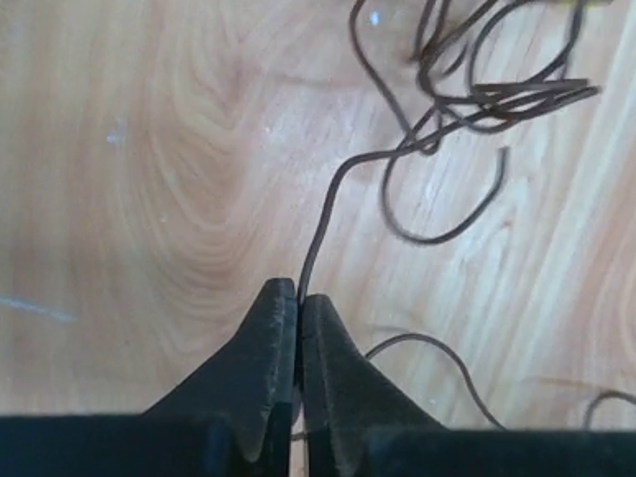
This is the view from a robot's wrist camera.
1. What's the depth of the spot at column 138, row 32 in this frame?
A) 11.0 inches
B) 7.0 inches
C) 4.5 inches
B)
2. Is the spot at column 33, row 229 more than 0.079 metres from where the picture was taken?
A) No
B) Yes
B)
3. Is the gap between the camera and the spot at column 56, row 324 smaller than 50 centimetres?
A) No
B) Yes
B)
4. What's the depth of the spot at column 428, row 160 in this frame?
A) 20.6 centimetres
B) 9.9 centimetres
A)
